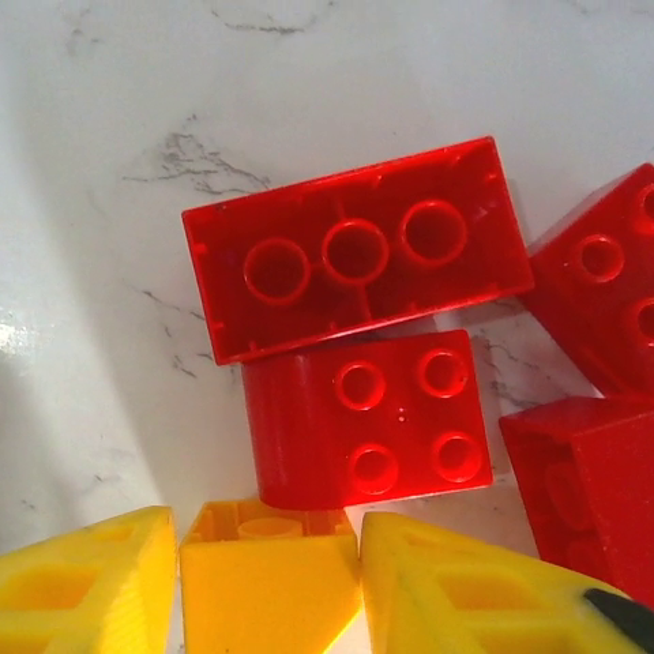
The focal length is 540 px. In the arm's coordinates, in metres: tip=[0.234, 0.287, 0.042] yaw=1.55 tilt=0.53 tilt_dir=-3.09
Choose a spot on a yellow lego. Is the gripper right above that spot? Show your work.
Yellow lego: pixel (271, 582)
Going straight down, the gripper lands at: (270, 537)
Offset right in the image ≈ 0.001 m
Offset up in the image ≈ -0.007 m
Image right, in the arm's axes = (cos(yaw), sin(yaw)) = (cos(1.55), sin(1.55)) = (0.021, 1.000)
Image up, in the arm's axes = (-sin(yaw), cos(yaw)) = (-1.000, 0.021)
Move = offset right × image right + offset up × image up = 0.001 × (0.021, 1.000) + (-0.007) × (-1.000, 0.021) = (0.007, 0.001) m
Target = tip + move = (0.234, 0.287) + (0.007, 0.001) = (0.241, 0.288) m
Distance to move = √(0.007² + 0.001²) = 0.007 m
Lined up (within 0.02 m)? 0.007 < 0.02, so yes
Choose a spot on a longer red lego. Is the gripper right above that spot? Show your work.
Longer red lego: pixel (368, 248)
Going straight down, the gripper lands at: (270, 537)
Offset right in the image ≈ 0.020 m
Offset up in the image ≈ 0.053 m
Image right, in the arm's axes = (cos(yaw), sin(yaw)) = (cos(1.55), sin(1.55)) = (0.021, 1.000)
Image up, in the arm's axes = (-sin(yaw), cos(yaw)) = (-1.000, 0.021)
Move = offset right × image right + offset up × image up = 0.020 × (0.021, 1.000) + 0.053 × (-1.000, 0.021) = (-0.053, 0.021) m
Target = tip + move = (0.234, 0.287) + (-0.053, 0.021) = (0.181, 0.308) m
Distance to move = √((-0.053)² + 0.021²) = 0.057 m
Lined up (within 0.02 m)? 0.057 ≥ 0.02, so no
